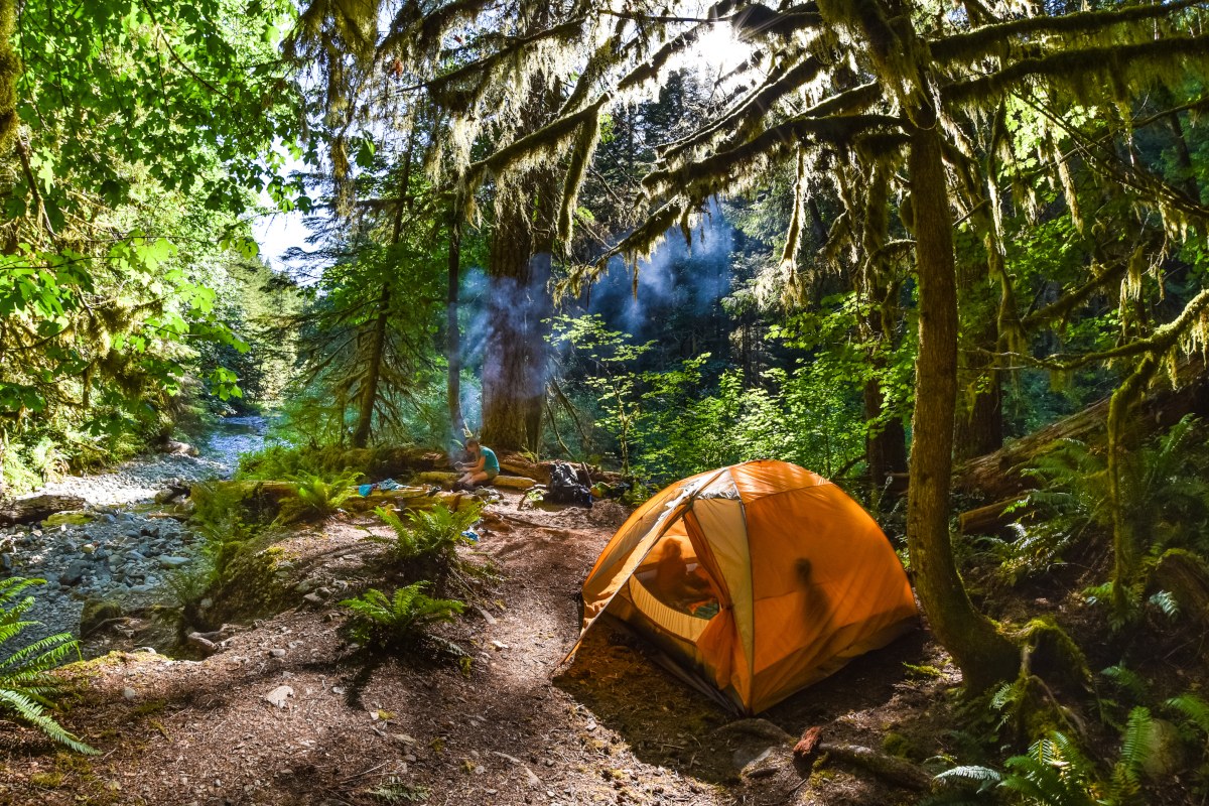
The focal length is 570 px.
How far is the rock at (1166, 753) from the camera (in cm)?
282.0
